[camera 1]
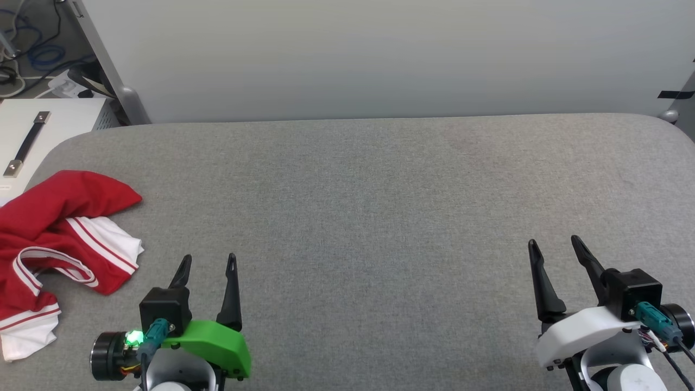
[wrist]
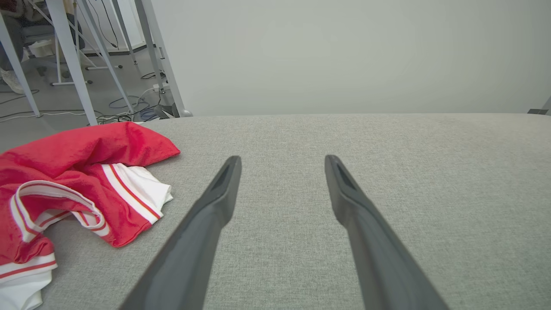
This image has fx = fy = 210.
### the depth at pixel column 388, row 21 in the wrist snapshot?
20.5 inches

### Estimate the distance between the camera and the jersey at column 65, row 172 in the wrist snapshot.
9.4 inches

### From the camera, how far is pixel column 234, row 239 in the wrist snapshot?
8.9 inches

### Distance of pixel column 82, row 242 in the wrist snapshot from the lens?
9.2 inches

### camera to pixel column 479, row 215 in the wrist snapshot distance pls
9.2 inches

